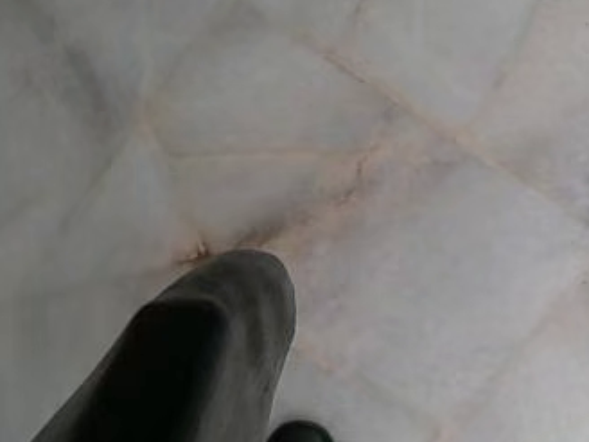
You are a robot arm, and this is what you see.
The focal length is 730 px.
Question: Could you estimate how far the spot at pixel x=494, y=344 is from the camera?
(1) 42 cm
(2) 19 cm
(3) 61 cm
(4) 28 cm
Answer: 3

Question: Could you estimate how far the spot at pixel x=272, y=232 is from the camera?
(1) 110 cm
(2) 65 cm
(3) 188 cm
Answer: 2

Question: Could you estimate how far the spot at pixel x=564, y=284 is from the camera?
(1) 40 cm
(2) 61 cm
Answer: 2

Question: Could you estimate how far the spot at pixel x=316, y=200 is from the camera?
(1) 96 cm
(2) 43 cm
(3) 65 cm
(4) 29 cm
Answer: 3

